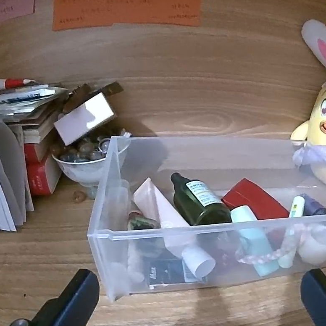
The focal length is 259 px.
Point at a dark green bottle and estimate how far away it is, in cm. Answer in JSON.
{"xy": [200, 202], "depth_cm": 24.4}
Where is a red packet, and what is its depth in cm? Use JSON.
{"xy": [260, 200], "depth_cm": 28.8}
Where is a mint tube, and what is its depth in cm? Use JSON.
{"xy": [253, 241], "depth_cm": 18.7}
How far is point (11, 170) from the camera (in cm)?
22.9
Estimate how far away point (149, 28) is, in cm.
29.6
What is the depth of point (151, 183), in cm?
29.8
